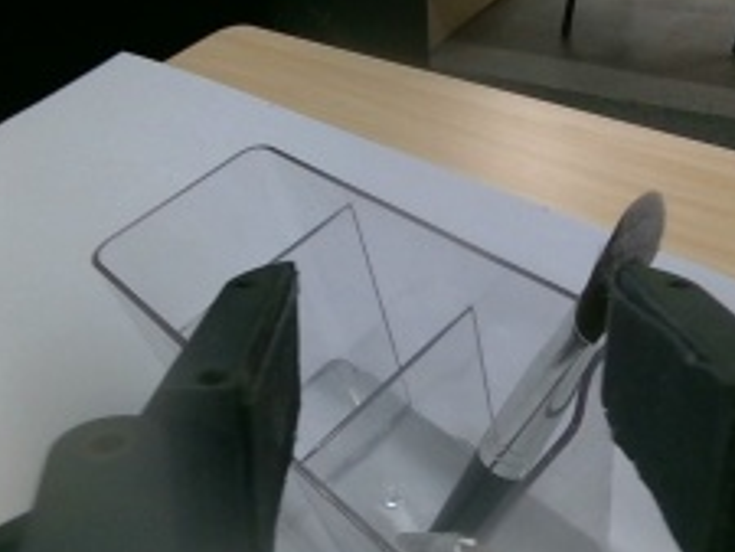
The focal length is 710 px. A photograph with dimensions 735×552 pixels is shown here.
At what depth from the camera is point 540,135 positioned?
395 mm

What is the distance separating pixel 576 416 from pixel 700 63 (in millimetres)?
1646

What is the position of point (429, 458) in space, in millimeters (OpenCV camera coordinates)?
(17, 50, 192)

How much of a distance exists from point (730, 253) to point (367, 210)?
0.195 metres

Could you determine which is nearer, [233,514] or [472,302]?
[233,514]

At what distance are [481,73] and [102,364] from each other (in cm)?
156.5

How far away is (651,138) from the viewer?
0.372 metres

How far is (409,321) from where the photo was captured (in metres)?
0.207

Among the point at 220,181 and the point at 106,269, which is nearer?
the point at 106,269

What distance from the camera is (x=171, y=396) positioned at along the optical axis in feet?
0.226

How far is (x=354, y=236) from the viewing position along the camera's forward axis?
0.197 meters

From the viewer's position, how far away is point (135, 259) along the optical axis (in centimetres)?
20.0

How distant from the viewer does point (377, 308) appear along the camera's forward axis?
0.218 m

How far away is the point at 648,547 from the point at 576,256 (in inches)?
4.89

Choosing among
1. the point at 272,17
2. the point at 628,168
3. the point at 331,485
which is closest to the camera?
the point at 331,485

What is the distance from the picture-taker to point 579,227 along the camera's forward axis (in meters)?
0.303

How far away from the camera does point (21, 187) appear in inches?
17.18

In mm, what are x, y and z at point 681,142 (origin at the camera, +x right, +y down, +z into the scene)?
(164, -70, 364)

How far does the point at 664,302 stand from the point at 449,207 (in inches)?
9.83

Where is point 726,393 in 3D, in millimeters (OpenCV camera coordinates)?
(35, 11, 67)

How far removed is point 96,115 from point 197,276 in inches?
12.55

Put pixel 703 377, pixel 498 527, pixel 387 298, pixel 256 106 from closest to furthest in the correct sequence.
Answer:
1. pixel 703 377
2. pixel 498 527
3. pixel 387 298
4. pixel 256 106

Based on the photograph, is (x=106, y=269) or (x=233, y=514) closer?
(x=233, y=514)
